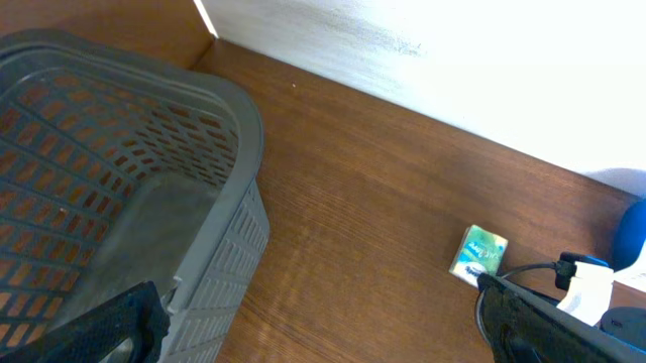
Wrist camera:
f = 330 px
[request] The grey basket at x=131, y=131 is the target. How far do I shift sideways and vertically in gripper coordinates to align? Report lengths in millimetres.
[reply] 256 mm left and 57 mm down
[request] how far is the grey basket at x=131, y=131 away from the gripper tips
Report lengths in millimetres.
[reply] 433 mm
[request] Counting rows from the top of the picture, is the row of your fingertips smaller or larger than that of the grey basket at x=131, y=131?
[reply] larger
